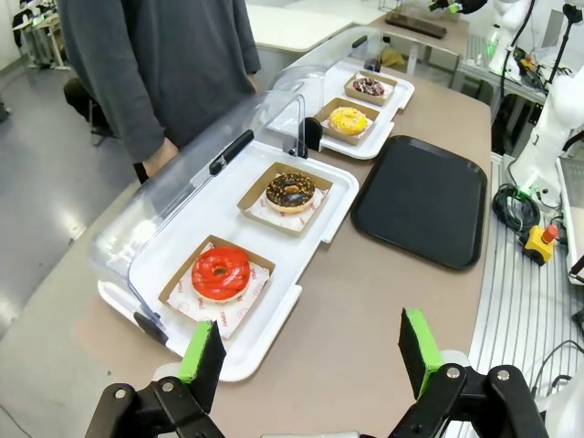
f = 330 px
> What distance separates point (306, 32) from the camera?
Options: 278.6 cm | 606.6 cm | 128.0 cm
128.0 cm
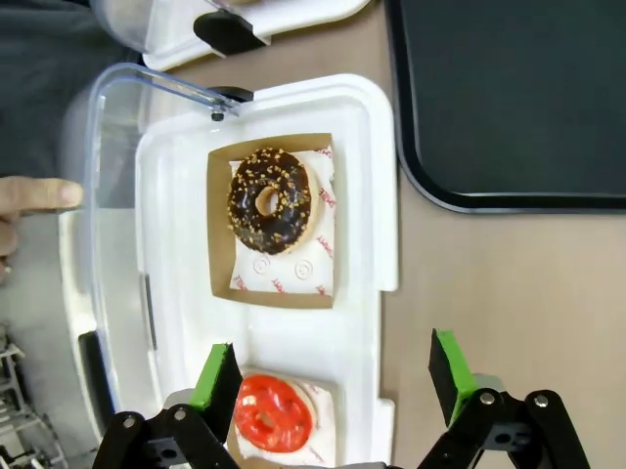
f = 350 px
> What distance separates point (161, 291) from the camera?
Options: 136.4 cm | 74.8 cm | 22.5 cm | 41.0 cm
41.0 cm
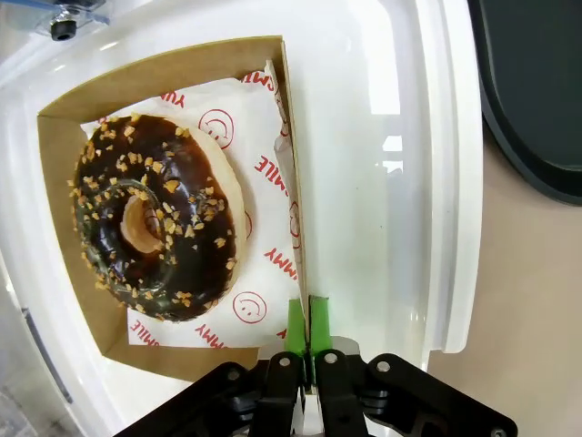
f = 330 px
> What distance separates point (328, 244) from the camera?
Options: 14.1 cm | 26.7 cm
14.1 cm
